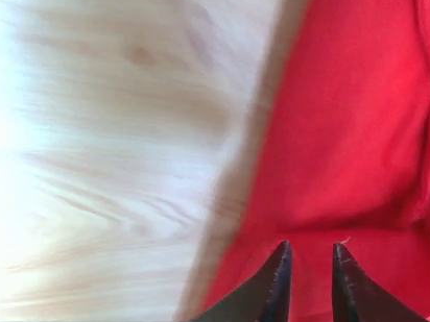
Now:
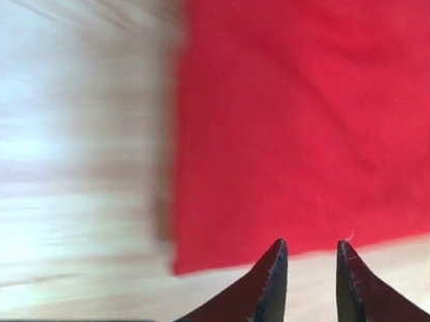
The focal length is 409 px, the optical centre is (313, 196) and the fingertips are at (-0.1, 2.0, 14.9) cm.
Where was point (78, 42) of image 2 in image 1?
[137, 234]
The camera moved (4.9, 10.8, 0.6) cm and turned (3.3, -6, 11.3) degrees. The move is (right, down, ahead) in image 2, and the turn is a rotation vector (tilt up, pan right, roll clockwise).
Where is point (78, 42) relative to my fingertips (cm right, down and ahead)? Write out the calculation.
Match in image 1: (137, 234)
Lens distortion: small
With the camera's turn undone = (137, 234) rotated by (-3.3, 6, -11.3) degrees = (197, 285)
Parallax in y = 285 - 42 = 243 px
Pixels from centre = 285 - 196 = 89 px
Depth = (focal length · move down - pixels from centre · move ahead) / parallax = (409 · 10.8 - 89 · 0.6) / 243 = (4417.2 - 53.4) / 243 = 4363.8 / 243 = 18.0 cm
Right of the camera ≈ -10.5 cm
Down from the camera ≈ -6.9 cm
Offset = (right, down, depth) - fingertips = (-10.5, -6.9, 18.0) - (-0.1, 2.0, 14.9) = (-10.4, -8.9, 3.1) cm
Would closing now pinch that exact spot? no
